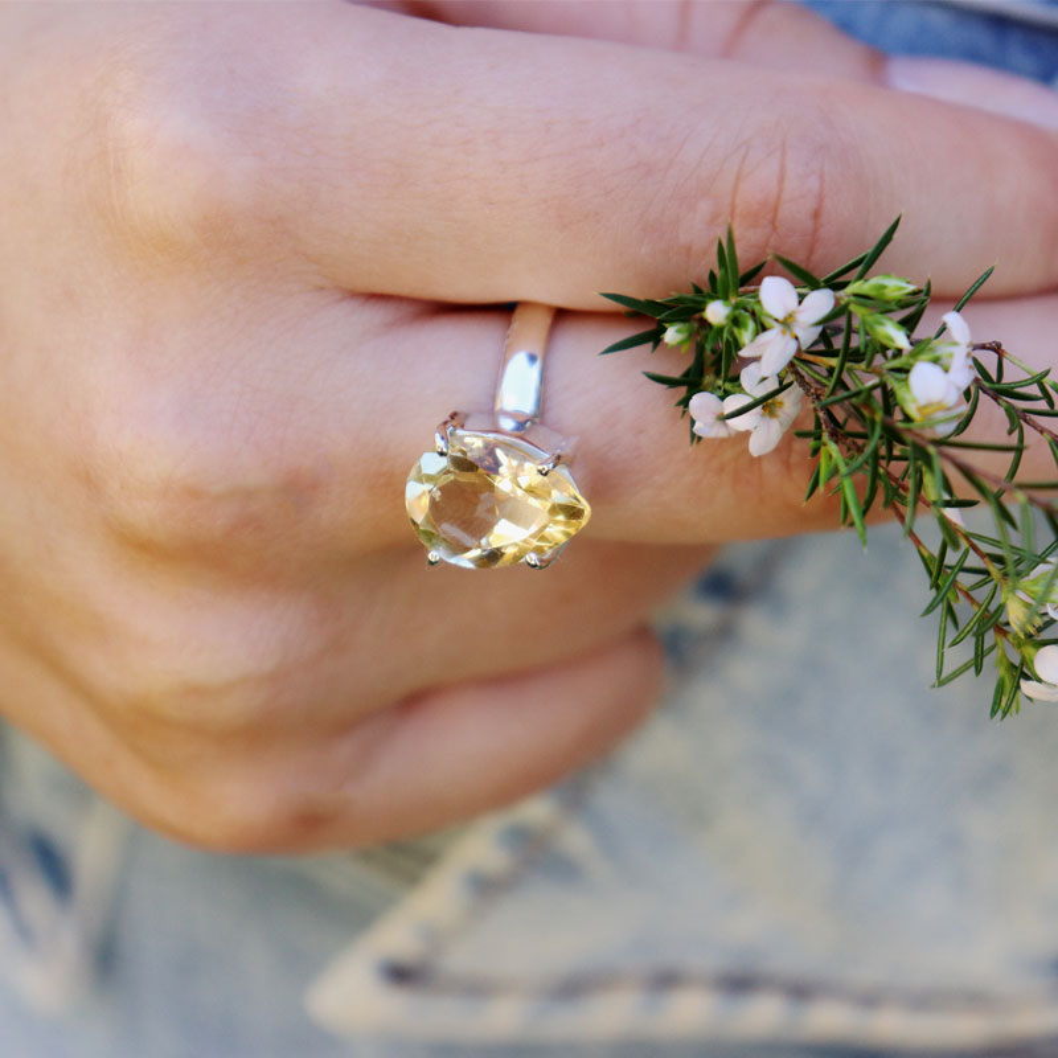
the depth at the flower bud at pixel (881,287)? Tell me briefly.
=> The flower bud at pixel (881,287) sits about 0.117 metres away.
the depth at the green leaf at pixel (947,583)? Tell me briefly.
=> The green leaf at pixel (947,583) sits about 0.115 metres away.
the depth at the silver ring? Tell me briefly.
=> The silver ring sits about 0.135 metres away.
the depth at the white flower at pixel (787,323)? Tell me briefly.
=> The white flower at pixel (787,323) sits about 0.120 metres away.
